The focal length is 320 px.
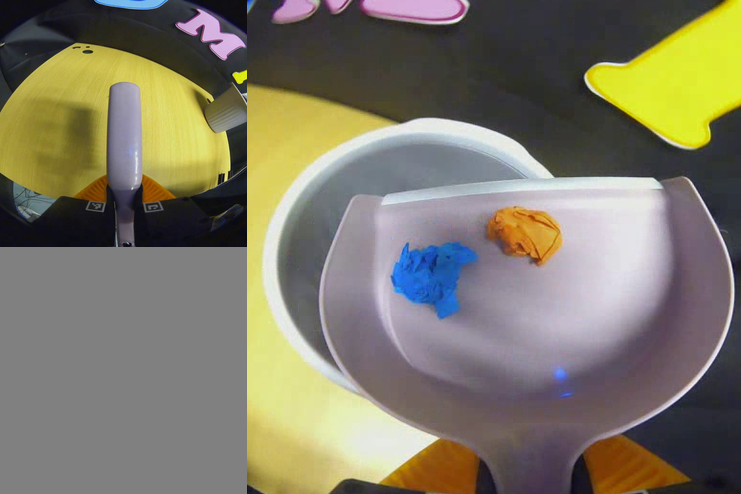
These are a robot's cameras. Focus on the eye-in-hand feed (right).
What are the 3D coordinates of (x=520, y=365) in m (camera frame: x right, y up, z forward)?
(0.012, -0.064, 0.137)

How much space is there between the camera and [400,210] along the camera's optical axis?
0.565 ft

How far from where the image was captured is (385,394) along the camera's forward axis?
4.36 inches

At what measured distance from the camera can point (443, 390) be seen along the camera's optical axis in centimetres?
13.0

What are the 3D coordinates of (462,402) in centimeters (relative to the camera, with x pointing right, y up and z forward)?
(-1.7, -8.0, 12.3)

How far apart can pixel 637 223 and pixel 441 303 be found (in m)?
0.114

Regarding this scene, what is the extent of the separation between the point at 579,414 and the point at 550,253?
88 mm

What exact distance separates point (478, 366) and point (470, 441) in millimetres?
47

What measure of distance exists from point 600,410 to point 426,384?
0.083m

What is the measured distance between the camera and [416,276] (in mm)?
155

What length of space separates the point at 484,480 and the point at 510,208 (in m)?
0.136

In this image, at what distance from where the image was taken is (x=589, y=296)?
0.146 m

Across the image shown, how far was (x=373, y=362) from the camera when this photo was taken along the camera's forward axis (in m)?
0.128

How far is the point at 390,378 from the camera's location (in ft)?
0.408

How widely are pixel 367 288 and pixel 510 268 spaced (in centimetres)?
8.0

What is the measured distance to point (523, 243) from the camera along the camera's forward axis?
0.493 feet

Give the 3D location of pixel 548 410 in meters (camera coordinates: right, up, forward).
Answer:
(0.023, -0.082, 0.116)

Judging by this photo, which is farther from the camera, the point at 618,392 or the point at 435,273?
the point at 435,273

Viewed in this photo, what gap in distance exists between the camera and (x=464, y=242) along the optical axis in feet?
0.535
